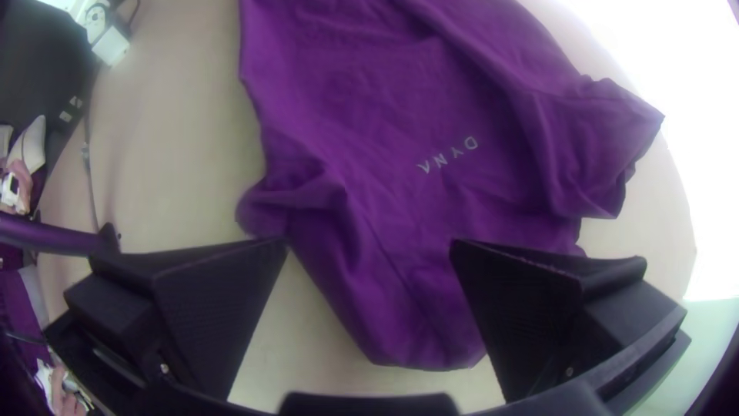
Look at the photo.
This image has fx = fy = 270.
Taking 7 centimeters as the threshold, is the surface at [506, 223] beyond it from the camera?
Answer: yes
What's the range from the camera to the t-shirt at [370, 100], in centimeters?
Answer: 20.6 centimeters
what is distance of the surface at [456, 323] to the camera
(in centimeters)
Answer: 13.5 centimeters
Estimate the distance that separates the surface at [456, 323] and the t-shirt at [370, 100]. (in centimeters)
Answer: 17.3 centimeters
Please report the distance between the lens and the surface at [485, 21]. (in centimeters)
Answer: 23.0 centimeters
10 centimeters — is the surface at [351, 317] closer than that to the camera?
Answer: no
